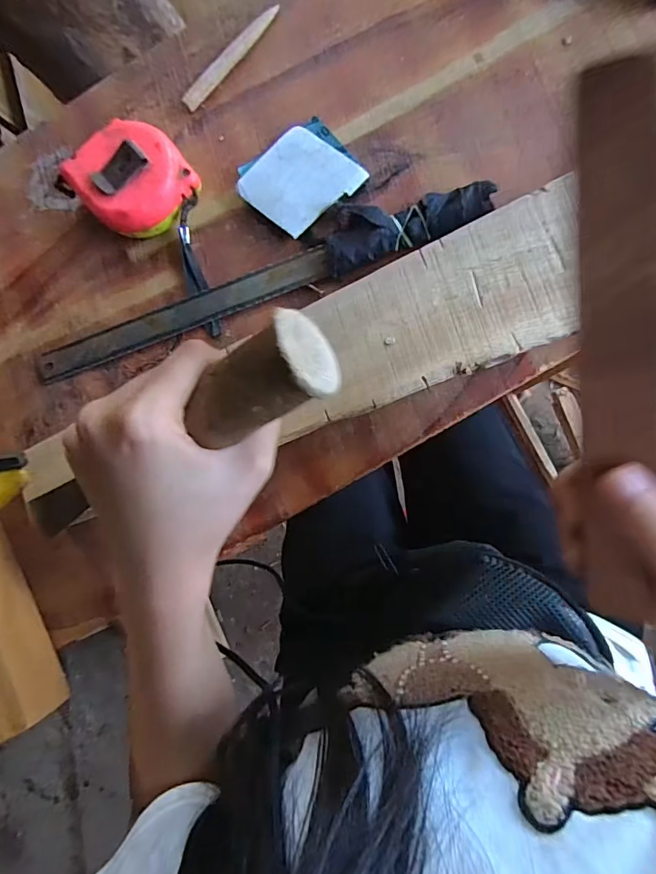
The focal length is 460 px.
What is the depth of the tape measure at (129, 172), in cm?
29.5
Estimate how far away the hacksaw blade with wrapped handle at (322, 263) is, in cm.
29.0
